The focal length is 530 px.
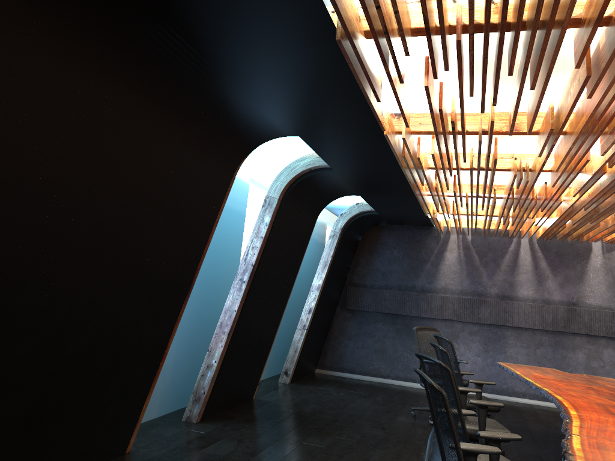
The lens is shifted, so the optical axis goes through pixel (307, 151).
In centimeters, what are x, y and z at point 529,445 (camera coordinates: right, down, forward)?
(274, 364, 651)

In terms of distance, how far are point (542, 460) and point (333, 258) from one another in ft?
14.8

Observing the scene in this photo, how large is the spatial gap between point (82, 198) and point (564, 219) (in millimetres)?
6881

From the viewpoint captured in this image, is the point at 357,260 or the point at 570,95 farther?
the point at 357,260

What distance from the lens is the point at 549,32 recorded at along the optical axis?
2521 mm

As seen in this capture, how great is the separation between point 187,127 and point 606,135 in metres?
3.37

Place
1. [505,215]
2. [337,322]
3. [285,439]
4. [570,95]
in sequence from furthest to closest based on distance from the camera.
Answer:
[337,322]
[505,215]
[285,439]
[570,95]

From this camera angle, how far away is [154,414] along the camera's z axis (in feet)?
19.9

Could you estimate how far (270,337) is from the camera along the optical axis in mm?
7536

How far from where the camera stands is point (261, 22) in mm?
3000

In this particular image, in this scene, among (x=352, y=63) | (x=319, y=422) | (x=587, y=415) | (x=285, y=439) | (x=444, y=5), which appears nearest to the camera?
(x=444, y=5)

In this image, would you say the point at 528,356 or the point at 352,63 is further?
the point at 528,356

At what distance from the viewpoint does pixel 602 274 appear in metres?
9.62

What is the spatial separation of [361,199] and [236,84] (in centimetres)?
764

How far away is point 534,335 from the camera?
31.7 feet

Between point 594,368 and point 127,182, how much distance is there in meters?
9.10

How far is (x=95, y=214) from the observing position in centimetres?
359

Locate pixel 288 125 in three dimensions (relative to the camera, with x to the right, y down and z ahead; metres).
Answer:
(-0.17, -0.24, 4.81)

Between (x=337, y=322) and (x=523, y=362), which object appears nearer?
(x=523, y=362)

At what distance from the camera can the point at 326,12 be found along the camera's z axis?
9.26 ft

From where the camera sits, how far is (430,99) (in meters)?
3.53

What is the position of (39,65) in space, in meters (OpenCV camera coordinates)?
(-1.46, -0.47, 2.88)

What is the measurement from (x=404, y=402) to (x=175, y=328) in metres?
4.99
